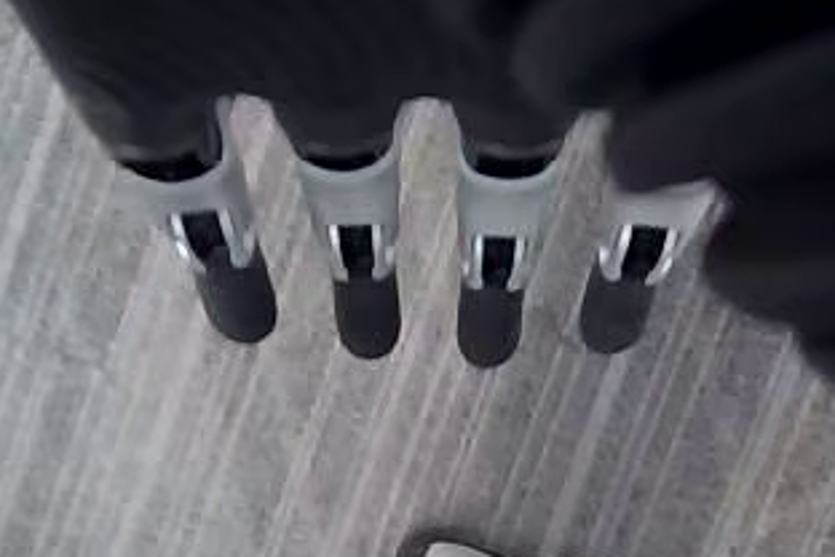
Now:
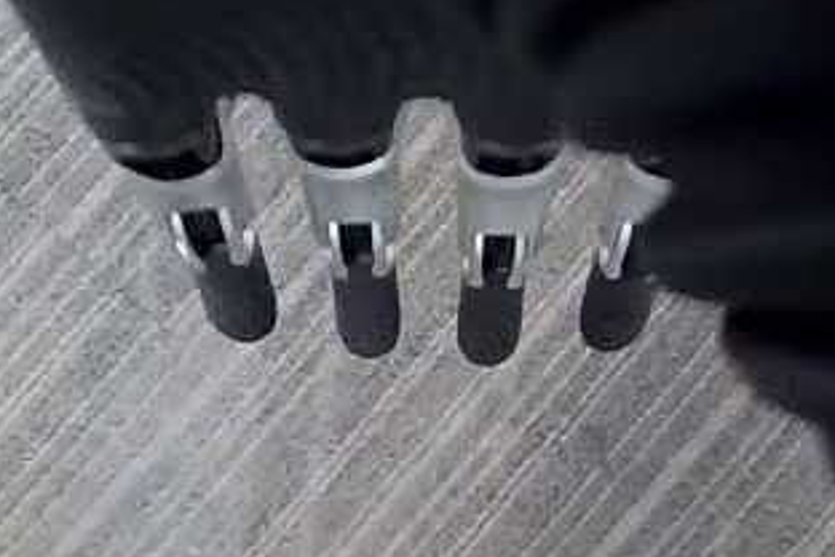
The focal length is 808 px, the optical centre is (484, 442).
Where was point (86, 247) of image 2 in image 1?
[10, 323]
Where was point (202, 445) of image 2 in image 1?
[183, 468]
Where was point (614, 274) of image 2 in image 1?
on the gripper
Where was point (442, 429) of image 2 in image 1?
[399, 369]
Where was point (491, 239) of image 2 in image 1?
on the gripper
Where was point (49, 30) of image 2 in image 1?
on the gripper
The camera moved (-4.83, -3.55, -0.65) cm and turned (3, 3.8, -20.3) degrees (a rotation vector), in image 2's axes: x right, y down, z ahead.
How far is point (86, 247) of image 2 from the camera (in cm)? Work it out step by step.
Same point in image 1: (10, 323)
Lens distortion: small
With the camera's turn undone = (10, 323) rotated by (-3, -3.8, 20.3) degrees = (9, 191)
Disparity in x = 9 - 86 = -77 px
Pixels from centre = 9 - 484 = -475 px
Depth = (focal length · move right - pixels from centre · move ahead) / disparity = (808 · (-4.83) - (-475) · (-0.65)) / (-77) = (-3902.64 - 308.75) / (-77) = -4211.39 / (-77) = 54.7 cm
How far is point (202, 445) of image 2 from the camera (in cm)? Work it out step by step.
Same point in image 1: (183, 468)
Lens distortion: small
With the camera's turn undone = (183, 468) rotated by (-3, -3.8, 20.3) degrees = (124, 392)
Disparity in x = 124 - 202 = -78 px
Pixels from centre = 124 - 484 = -360 px
Depth = (focal length · move right - pixels from centre · move ahead) / disparity = (808 · (-4.83) - (-360) · (-0.65)) / (-78) = (-3902.64 - 234) / (-78) = -4136.64 / (-78) = 53.0 cm
